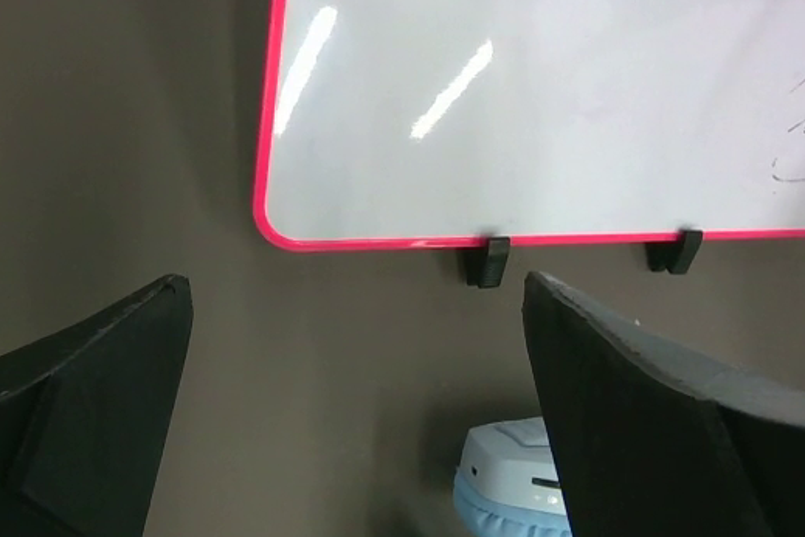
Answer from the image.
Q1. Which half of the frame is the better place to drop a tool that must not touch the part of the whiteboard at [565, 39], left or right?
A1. Left.

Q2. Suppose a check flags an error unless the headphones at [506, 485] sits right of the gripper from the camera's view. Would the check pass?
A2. Yes.

